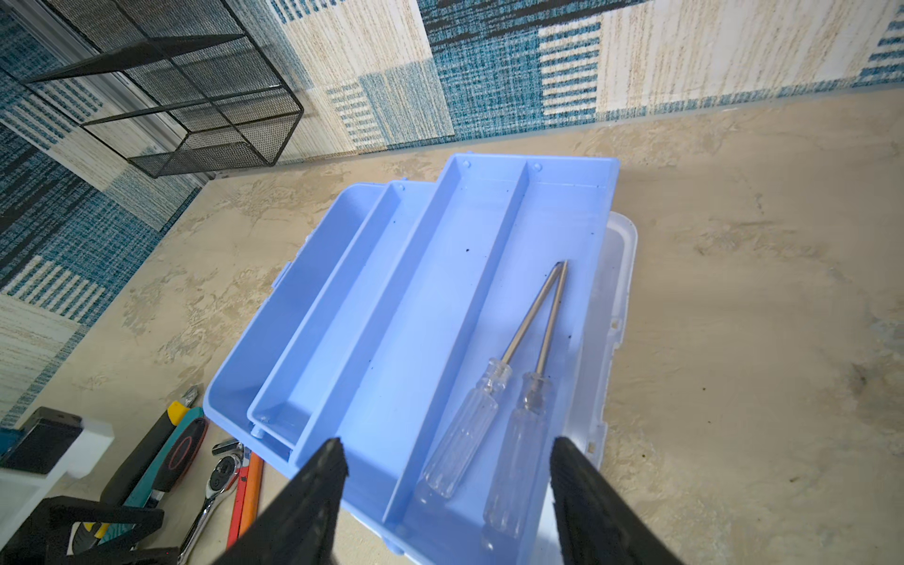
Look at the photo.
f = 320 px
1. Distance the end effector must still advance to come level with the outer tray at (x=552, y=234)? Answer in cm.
14.3 centimeters
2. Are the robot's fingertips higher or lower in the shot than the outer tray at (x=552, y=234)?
Lower
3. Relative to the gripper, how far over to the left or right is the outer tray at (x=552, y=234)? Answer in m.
Right by 0.074 meters
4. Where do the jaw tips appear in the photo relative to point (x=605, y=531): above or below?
Above
